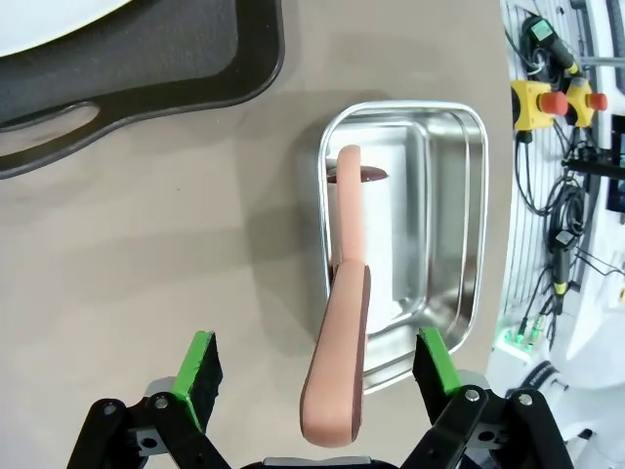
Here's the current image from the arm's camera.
Of point (117, 84) and the pink roller handle located at (337, 392), the one with the larger depth is point (117, 84).
The camera sees point (514, 301) at a depth of 64.2cm.
A string stretched from point (180, 275) to the pink roller handle located at (337, 392) would measure 14.1cm.
Looking at point (133, 304) and point (137, 34), the one further back is point (133, 304).
Of the pair point (265, 67) and point (281, 145), the one farther out is point (281, 145).
The direct distance between point (117, 84) and point (281, 145) works out to 10.6cm.
Along the camera's viewing axis, point (180, 275) is 21.0cm out.
